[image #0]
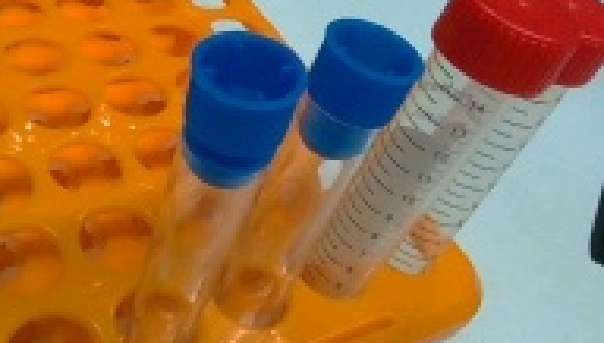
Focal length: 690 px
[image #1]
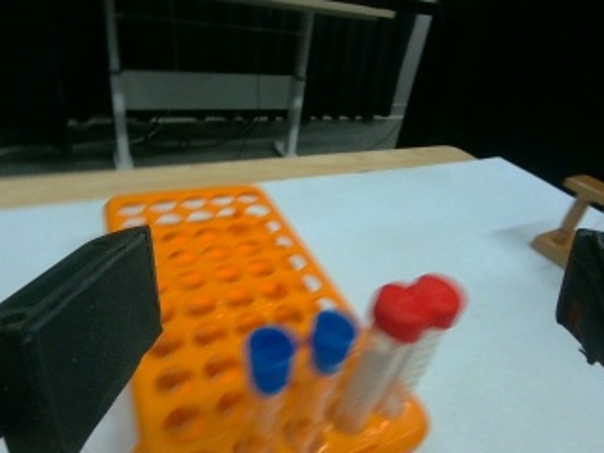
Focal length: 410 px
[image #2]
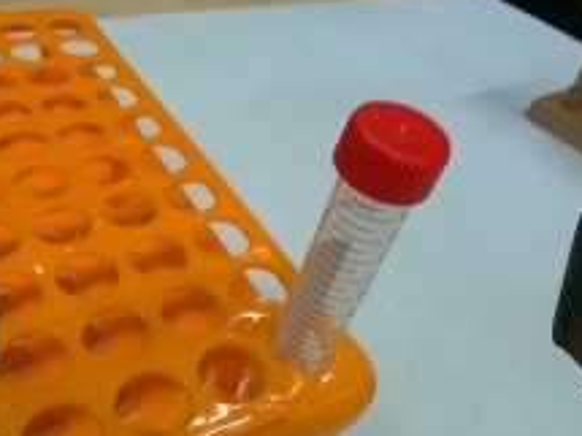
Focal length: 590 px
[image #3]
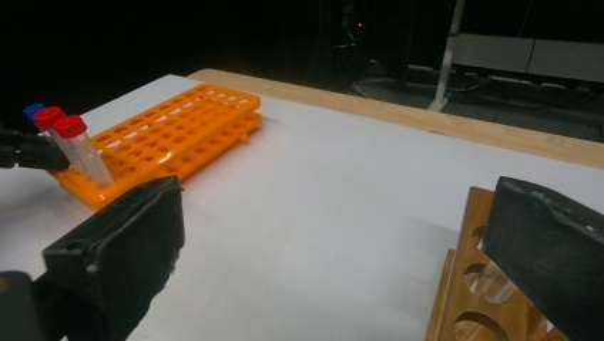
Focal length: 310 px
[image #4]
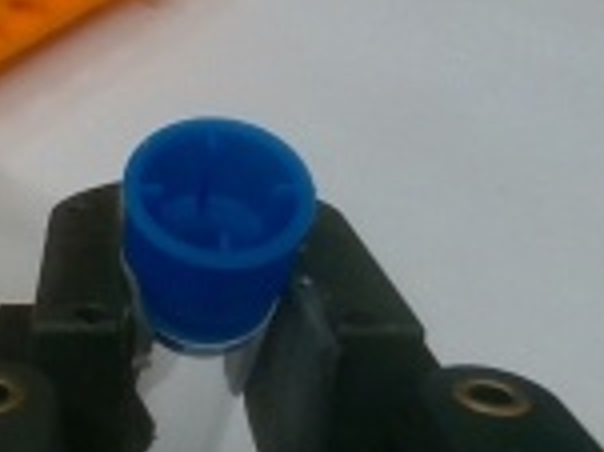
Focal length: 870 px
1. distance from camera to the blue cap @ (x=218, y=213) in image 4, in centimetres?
Roughly 8.8 cm from the viewpoint.
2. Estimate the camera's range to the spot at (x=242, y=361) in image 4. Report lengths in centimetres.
9.3 cm from the camera.
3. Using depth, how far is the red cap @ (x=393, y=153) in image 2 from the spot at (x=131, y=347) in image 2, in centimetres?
About 8.8 cm.
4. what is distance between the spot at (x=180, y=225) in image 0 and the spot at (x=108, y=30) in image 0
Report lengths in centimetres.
Best guess: 11.3 cm.
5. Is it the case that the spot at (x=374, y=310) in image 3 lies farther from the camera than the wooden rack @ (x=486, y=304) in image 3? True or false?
true
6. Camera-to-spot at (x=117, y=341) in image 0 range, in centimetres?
Close to 13.6 cm.
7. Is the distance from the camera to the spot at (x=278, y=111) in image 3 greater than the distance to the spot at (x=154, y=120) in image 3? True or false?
true
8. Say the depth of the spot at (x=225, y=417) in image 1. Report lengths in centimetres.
It's 18.4 cm away.
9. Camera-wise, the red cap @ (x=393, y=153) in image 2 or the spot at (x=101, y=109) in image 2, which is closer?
Going with the red cap @ (x=393, y=153) in image 2.
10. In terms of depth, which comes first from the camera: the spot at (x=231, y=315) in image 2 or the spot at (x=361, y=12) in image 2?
The spot at (x=231, y=315) in image 2 is in front.
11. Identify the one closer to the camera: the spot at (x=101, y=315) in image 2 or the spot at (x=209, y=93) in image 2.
The nearer one is the spot at (x=101, y=315) in image 2.
